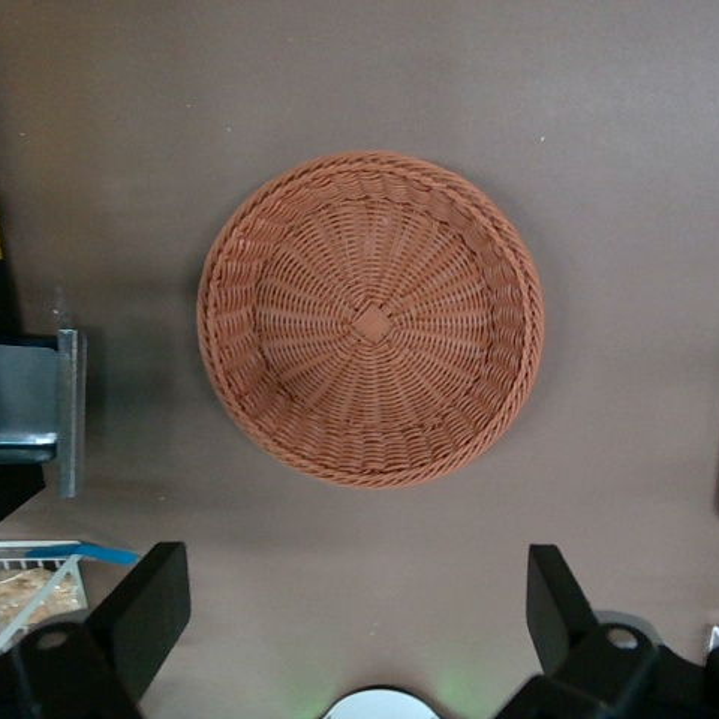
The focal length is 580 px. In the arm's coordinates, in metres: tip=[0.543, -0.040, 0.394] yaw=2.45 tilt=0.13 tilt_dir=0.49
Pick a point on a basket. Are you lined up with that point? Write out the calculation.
Basket: at (373, 307)
Where the gripper would land: (409, 306)
Offset right in the picture ≈ -0.033 m
Offset up in the picture ≈ -0.001 m
Picture right, in the arm's axes = (cos(yaw), sin(yaw)) = (cos(2.45), sin(2.45)) = (-0.770, 0.638)
Picture up, in the arm's axes = (-sin(yaw), cos(yaw)) = (-0.638, -0.770)
Move = offset right × picture right + offset up × picture up = -0.033 × (-0.770, 0.638) + (-0.001) × (-0.638, -0.770) = (0.026, -0.020) m
Target = tip + move = (0.543, -0.040) + (0.026, -0.020) = (0.569, -0.060) m
Distance to move = √(0.026² + (-0.020)²) = 0.033 m
Lined up (within 0.02 m)? 0.033 ≥ 0.02, so no
